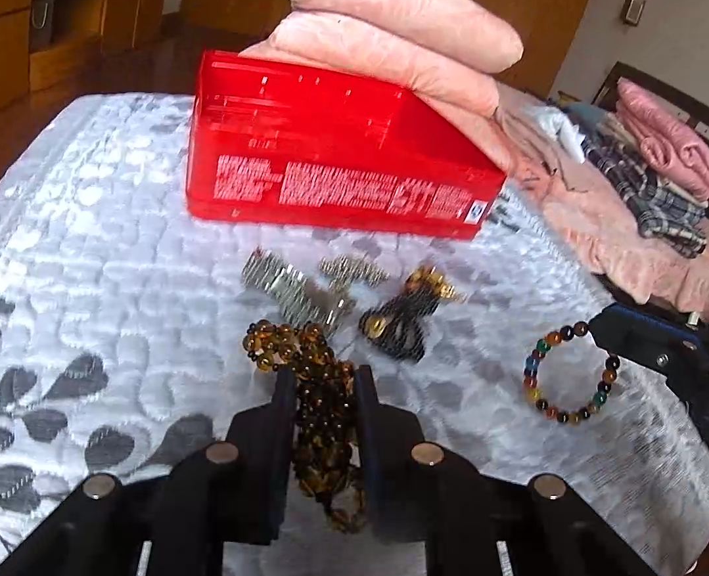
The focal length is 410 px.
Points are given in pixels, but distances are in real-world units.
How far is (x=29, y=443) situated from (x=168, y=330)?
0.089m

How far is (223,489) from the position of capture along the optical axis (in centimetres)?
6.9

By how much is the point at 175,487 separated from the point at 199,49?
308.4cm

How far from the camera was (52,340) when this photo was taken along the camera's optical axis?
0.153 m

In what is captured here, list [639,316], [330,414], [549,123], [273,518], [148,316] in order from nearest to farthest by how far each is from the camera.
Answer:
[273,518], [330,414], [639,316], [148,316], [549,123]

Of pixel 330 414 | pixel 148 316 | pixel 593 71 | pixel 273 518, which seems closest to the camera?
pixel 273 518

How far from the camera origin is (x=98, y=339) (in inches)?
6.47

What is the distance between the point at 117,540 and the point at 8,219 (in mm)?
248

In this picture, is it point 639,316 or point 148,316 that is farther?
point 148,316

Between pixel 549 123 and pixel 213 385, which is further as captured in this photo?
pixel 549 123

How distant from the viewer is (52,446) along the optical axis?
0.393 feet

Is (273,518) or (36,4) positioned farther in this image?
(36,4)

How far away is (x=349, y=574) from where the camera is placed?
0.127 metres

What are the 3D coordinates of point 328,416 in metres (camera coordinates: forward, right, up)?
(0.117, -0.008, -0.039)

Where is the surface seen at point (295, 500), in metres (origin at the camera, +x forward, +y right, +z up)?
(0.145, -0.022, -0.085)

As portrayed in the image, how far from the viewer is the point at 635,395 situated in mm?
260

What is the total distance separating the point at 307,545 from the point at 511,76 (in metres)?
3.770

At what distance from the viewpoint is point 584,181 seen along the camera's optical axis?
941 mm

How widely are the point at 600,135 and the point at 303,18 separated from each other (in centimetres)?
105.7

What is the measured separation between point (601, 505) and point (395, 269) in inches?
8.19

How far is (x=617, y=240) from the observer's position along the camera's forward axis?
0.951 metres

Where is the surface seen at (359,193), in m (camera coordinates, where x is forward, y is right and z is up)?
(0.276, 0.004, 0.065)

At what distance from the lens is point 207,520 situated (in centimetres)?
5.8
